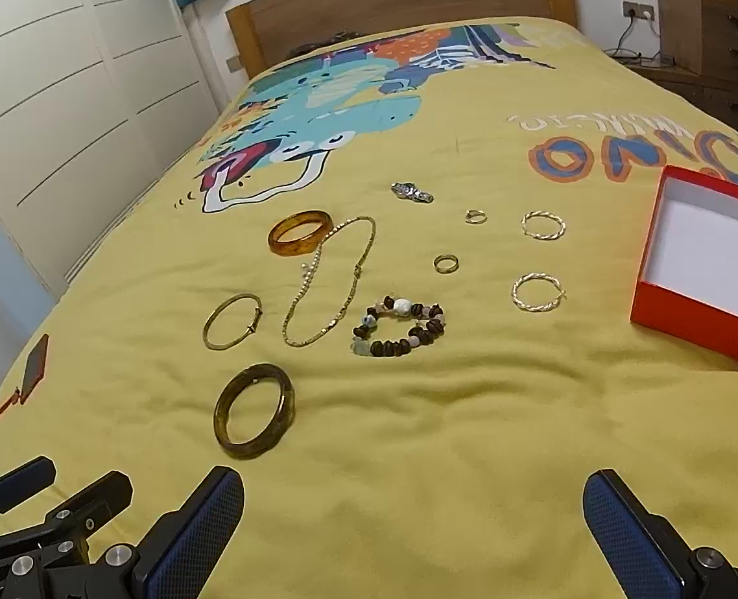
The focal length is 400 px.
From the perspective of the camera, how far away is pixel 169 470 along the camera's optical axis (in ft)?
0.887

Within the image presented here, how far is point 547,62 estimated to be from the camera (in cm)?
89.6

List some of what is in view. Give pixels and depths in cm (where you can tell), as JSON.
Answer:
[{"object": "amber bangle", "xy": [300, 233]}, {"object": "thin gold bangle", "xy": [231, 322]}, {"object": "gold chain", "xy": [333, 282]}, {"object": "beaded bracelet", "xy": [398, 329]}, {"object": "small watch", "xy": [412, 192], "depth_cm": 43.9}, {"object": "dark bangle", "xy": [253, 410]}]

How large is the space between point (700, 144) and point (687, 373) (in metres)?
0.424

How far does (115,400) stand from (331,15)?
1.831 metres

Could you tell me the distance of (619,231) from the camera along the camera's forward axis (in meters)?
0.305

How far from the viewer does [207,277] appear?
1.469 feet

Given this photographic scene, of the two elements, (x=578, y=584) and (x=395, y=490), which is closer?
(x=578, y=584)

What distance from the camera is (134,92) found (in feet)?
4.282

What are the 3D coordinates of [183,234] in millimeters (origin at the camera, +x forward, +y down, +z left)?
(587, -110, 297)

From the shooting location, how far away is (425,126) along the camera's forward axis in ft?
1.973

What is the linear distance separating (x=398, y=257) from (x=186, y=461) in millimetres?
251

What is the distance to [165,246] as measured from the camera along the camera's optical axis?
0.588m

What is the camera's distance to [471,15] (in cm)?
139.8

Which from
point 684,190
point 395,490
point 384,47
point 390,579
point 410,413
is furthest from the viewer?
point 384,47

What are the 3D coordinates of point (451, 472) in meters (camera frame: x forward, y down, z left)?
(0.201, 0.095, -0.045)

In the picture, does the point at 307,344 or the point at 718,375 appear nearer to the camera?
the point at 718,375

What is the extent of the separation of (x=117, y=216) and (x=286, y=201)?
1.127 metres
